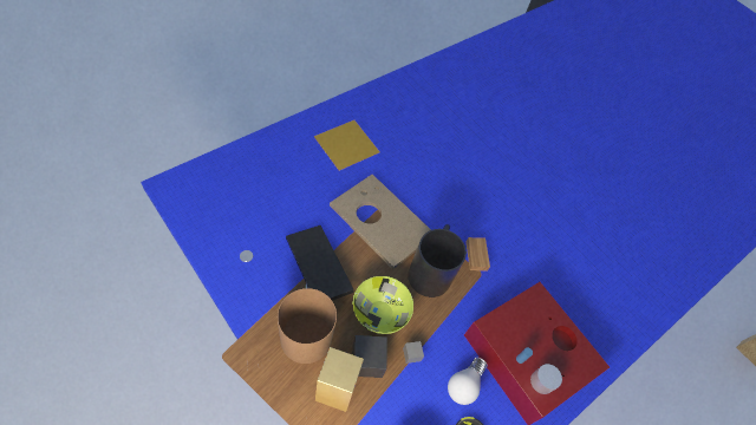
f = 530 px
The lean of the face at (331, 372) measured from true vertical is 90 degrees.
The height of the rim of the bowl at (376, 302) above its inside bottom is 4 centimeters.
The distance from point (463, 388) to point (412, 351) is 11 centimeters.
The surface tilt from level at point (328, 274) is 10 degrees.
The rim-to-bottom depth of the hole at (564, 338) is 2 centimeters.
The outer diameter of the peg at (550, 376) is 4 centimeters.
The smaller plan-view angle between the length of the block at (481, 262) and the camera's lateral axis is 88 degrees.
